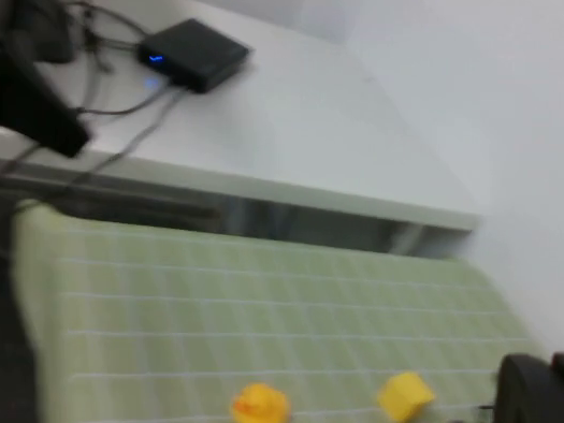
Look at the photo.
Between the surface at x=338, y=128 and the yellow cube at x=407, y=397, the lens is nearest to the yellow cube at x=407, y=397.
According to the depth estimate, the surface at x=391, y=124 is 1.161 metres from the camera.
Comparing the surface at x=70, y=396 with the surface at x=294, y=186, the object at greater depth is the surface at x=294, y=186.
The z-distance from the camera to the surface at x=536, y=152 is 0.949 metres.
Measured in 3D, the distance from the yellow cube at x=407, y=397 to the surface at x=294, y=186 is 0.340 metres.
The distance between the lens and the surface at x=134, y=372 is 0.576 metres.
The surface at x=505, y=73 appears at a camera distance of 1.022 metres.
